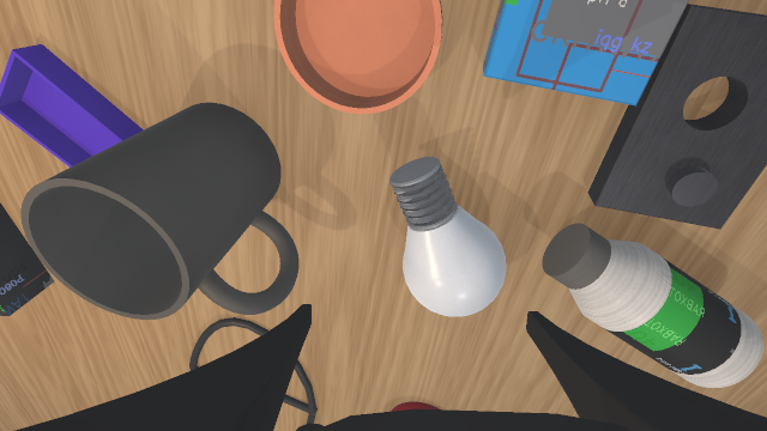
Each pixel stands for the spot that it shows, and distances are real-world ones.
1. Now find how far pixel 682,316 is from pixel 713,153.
Approximately 3 inches.
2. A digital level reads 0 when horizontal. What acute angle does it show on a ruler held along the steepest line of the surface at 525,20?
Approximately 0 deg.
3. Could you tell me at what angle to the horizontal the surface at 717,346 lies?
Approximately 25 deg.
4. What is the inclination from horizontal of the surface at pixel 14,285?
Approximately 90 deg.
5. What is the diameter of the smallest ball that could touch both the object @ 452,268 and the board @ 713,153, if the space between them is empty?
Approximately 2 inches.
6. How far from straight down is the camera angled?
Approximately 34 deg.
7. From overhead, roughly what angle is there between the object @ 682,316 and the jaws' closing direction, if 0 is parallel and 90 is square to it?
Approximately 30 deg.
